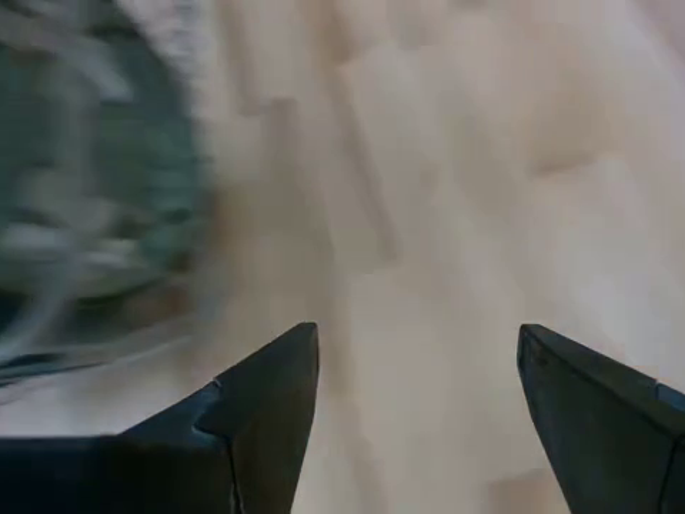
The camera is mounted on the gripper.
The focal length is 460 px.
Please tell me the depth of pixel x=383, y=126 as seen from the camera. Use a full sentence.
Pixel x=383, y=126 has a depth from the camera of 30.1 cm.

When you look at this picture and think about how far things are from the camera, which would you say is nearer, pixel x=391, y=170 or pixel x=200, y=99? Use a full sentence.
In the comparison between pixel x=391, y=170 and pixel x=200, y=99, the closer to the camera is pixel x=391, y=170.

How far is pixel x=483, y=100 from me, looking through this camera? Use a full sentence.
Looking through the camera, pixel x=483, y=100 is about 27.6 cm away.

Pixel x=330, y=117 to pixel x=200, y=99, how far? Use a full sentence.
The distance separating pixel x=330, y=117 and pixel x=200, y=99 is roughly 12.3 cm.

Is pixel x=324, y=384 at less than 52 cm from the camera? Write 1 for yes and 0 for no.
1

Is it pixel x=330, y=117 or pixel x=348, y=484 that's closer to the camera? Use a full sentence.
Between pixel x=330, y=117 and pixel x=348, y=484, the lens is nearest to pixel x=348, y=484.

